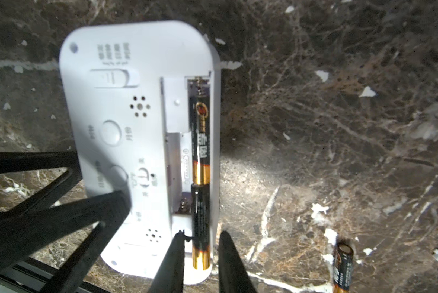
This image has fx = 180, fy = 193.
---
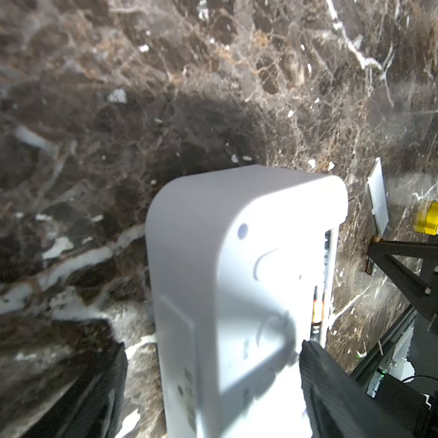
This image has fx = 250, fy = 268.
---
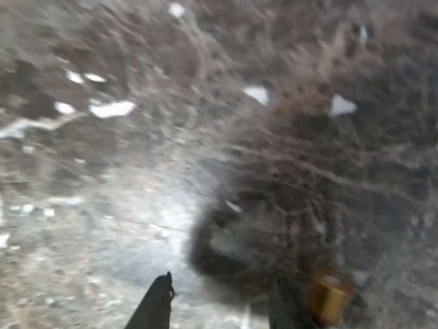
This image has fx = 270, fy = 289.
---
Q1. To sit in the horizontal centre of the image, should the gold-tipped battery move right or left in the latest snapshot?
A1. left

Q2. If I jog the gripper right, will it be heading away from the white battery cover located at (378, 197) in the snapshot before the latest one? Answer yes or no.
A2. No.

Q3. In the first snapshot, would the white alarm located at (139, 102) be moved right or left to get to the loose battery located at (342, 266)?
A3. right

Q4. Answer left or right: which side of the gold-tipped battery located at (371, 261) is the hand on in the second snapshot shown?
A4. left

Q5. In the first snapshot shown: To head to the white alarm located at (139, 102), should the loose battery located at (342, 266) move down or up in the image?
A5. up

